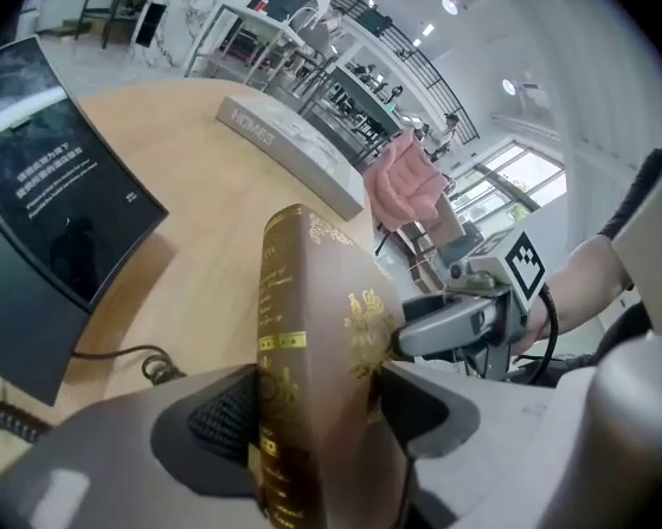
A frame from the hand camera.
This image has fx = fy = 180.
Question: Give me the range from the camera to the spot at pixel (207, 214). I need it in cm. Number only.
Answer: 13.3

Question: Which of the spot at pixel (284, 305) or the spot at pixel (320, 257) is the shorter distance from the camera?
Answer: spot at pixel (284, 305)

Question: The spot at pixel (436, 321) and the spot at pixel (464, 189): which one is nearer to the camera?
Answer: spot at pixel (436, 321)

Question: The spot at pixel (194, 354) closer than 5 centimetres to the lens?
Answer: No

